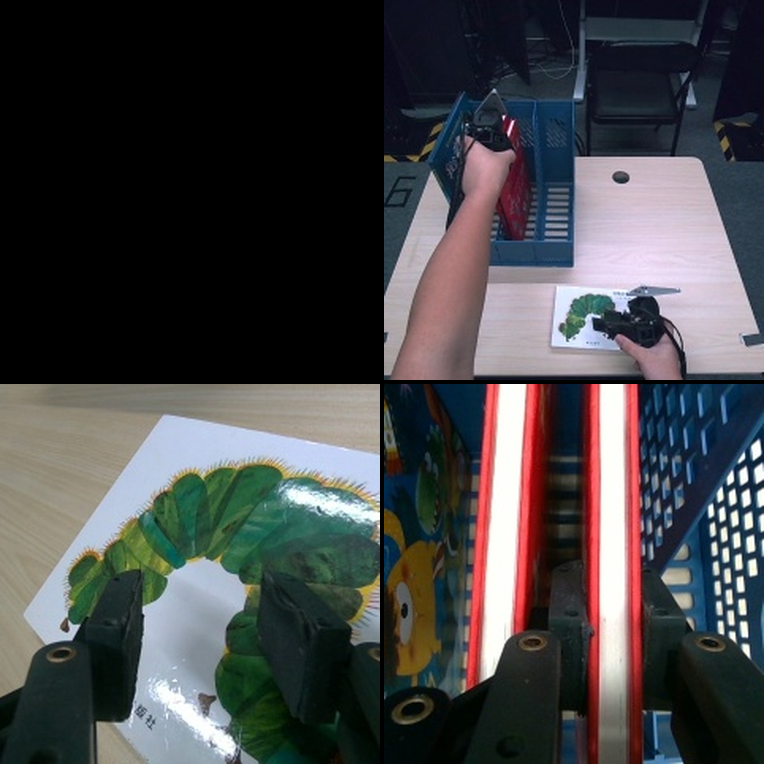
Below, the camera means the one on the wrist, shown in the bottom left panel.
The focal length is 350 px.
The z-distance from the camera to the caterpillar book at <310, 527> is 12.0 centimetres.
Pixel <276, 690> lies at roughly 10.5 centimetres from the camera.
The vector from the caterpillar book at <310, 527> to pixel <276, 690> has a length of 5.5 centimetres.
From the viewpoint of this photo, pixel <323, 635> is 6.7 centimetres away.
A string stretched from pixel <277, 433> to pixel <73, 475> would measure 13.5 centimetres.
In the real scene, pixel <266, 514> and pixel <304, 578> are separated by 2.9 centimetres, point to point.
